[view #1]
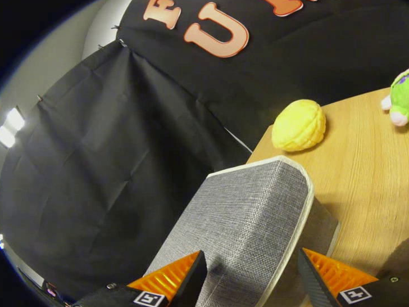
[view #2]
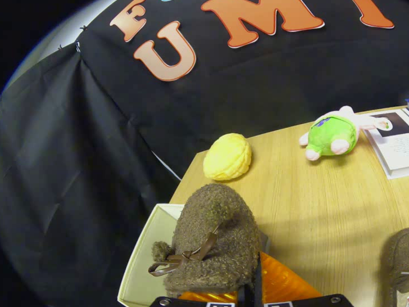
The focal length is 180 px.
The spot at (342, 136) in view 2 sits 12.5 in from the camera.
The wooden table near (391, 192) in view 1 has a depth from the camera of 6.3 in.
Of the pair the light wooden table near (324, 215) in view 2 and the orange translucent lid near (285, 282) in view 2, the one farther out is the light wooden table.
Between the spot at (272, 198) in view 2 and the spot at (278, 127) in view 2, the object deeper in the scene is the spot at (278, 127) in view 2.
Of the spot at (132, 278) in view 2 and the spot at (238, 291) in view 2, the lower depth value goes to the spot at (238, 291) in view 2.
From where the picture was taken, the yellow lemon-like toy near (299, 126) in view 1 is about 16.7 in away.
